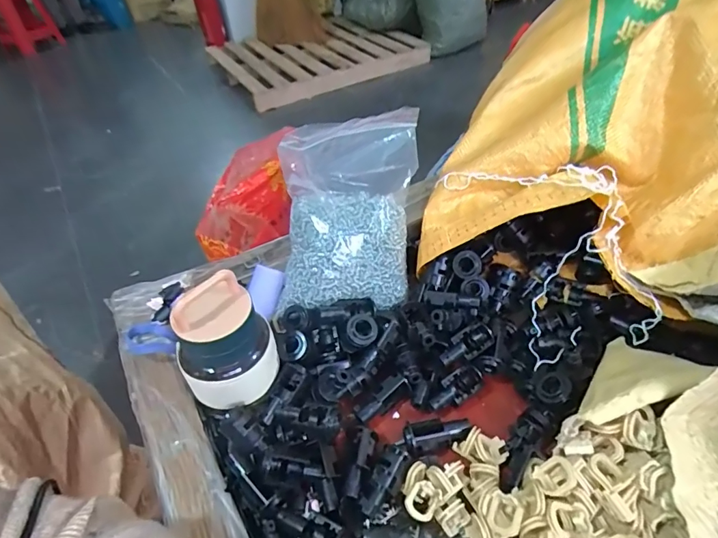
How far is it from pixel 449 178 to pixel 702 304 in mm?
239

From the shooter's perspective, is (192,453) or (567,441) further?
(192,453)

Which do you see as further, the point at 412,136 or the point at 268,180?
the point at 268,180

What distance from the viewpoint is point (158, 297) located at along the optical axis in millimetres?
468

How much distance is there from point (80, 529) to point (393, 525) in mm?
195

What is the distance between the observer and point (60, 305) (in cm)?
157.6

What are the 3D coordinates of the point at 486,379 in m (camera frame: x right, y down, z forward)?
(0.115, 0.100, 0.396)

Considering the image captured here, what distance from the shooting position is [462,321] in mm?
403

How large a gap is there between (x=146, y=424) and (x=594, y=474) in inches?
13.64

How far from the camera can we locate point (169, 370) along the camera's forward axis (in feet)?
1.34

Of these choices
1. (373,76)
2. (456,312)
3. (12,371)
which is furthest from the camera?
(373,76)

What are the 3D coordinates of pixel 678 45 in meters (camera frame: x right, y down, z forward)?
(0.279, -0.195, 0.381)

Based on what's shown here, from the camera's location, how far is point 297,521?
1.001ft

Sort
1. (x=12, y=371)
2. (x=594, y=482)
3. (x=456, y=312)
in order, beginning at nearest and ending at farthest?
(x=594, y=482), (x=456, y=312), (x=12, y=371)

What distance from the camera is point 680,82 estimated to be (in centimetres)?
38.0

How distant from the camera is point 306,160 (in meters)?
0.42

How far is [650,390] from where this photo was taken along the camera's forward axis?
0.984 feet

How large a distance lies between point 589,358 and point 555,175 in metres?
0.17

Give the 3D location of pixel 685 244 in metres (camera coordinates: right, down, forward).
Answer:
(0.275, -0.021, 0.367)

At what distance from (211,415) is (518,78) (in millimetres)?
449

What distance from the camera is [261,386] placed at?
36.3 cm

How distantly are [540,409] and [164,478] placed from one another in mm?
304

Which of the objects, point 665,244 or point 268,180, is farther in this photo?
point 268,180
